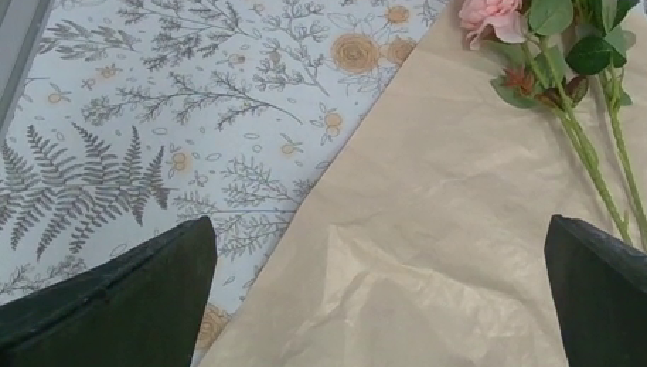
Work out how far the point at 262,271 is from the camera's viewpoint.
420 mm.

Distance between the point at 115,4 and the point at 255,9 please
111 mm.

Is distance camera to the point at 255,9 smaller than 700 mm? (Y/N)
Y.

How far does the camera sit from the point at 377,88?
482 mm.

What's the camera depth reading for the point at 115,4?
504 mm.

